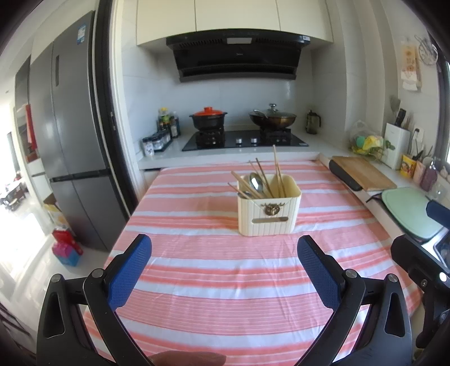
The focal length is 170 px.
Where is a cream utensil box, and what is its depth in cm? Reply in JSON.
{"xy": [267, 216], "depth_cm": 42.1}
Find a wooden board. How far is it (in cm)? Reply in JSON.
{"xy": [358, 168], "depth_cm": 61.0}
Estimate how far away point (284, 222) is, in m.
0.43
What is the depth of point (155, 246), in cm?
44.0
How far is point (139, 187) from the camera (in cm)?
91.9
